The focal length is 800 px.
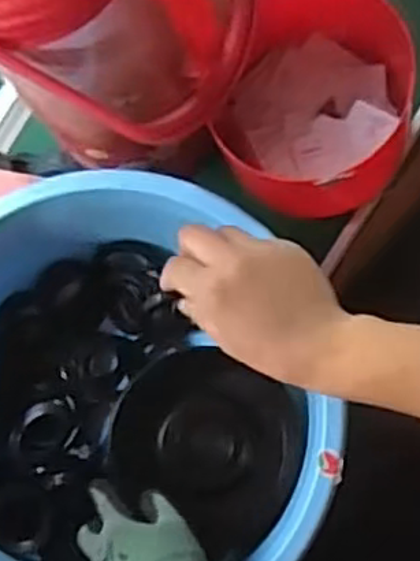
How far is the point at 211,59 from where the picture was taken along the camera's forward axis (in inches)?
23.09

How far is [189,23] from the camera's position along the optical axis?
1.862ft

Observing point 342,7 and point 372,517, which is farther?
point 372,517

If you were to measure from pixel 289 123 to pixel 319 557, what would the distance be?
1.509 ft

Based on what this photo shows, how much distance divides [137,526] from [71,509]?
14.5 centimetres

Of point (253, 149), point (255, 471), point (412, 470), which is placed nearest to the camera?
point (255, 471)

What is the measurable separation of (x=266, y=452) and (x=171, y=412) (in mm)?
87

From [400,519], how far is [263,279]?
1.549 ft

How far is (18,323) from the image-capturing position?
71.9 centimetres

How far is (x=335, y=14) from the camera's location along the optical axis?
27.29 inches

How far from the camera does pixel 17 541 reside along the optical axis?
0.661 m

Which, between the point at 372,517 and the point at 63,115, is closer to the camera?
the point at 63,115

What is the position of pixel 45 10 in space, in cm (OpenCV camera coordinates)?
(-9.8, -16.0, 52.1)

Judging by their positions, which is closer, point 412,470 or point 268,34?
point 268,34

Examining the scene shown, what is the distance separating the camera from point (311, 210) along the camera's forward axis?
750mm

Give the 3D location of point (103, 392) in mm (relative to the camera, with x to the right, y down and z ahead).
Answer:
(-98, 103, 735)

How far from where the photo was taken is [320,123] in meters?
0.749

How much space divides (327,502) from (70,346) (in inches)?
11.40

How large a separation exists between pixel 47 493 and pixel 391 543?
0.382m

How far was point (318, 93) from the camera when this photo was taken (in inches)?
30.16

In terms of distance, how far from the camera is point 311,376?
0.484 m

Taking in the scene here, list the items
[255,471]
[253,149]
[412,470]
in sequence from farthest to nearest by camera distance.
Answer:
[412,470], [253,149], [255,471]

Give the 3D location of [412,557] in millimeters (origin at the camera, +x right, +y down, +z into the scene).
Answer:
(219, 298, 826)
